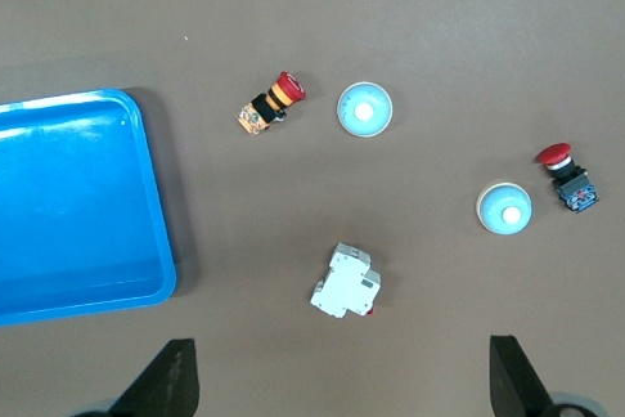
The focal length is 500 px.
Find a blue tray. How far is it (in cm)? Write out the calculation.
Location: (66, 233)
Edges: (41, 99), (70, 315)
Apparent span = √((70 − 41)² + (315 − 99)²) = 218 px
Physical span ≈ 26.2 cm
Distance = focal length × physical span ÷ apparent span = 500 × 26.2 ÷ 218 = 60.1 cm
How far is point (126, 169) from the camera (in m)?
0.603
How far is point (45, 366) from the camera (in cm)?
65.2
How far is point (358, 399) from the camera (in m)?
0.653
